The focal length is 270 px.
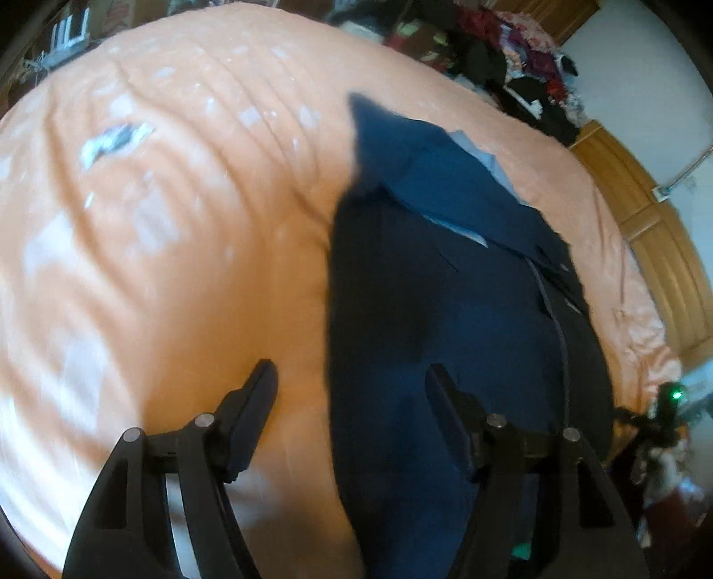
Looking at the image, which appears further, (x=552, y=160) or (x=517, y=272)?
(x=552, y=160)

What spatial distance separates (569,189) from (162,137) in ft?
4.023

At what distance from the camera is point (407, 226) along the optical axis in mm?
211

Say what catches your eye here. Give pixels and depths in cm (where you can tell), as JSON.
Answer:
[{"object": "bed", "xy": [156, 245]}, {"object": "dark trousers", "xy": [445, 289], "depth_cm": 19.2}]

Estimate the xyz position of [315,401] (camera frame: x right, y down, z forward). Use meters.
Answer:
(-0.020, 0.051, 0.127)

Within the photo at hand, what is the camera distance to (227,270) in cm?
13.6

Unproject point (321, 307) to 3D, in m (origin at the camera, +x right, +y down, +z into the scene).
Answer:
(-0.019, 0.006, 0.154)

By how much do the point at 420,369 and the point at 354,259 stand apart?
0.261 feet

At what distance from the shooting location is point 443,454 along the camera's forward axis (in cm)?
12.5

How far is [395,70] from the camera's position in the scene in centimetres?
57.4

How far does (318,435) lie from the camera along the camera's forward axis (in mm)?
119

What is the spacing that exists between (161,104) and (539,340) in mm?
425

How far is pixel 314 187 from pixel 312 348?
12.9cm

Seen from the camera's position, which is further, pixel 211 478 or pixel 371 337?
pixel 371 337

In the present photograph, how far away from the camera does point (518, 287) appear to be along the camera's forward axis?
0.249m

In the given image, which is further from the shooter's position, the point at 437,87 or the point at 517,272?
the point at 437,87

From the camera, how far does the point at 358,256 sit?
0.179m

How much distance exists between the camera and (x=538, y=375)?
0.666ft
